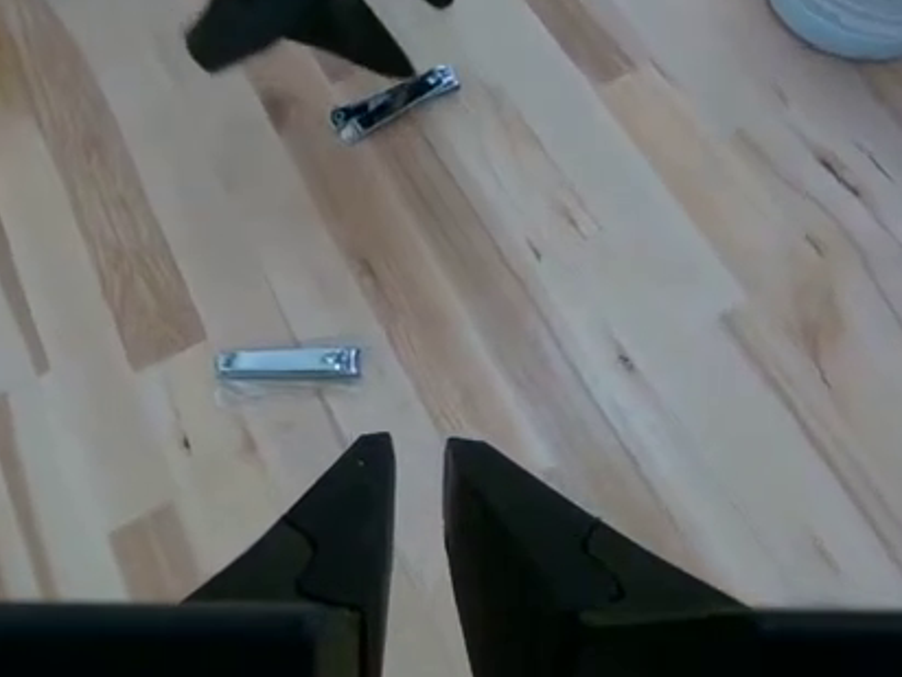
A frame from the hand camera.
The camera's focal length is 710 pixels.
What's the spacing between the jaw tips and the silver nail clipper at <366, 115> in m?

0.344

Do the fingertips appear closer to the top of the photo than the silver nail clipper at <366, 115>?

no

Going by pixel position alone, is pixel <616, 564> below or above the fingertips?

below

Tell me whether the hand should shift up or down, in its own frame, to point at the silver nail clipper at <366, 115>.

up

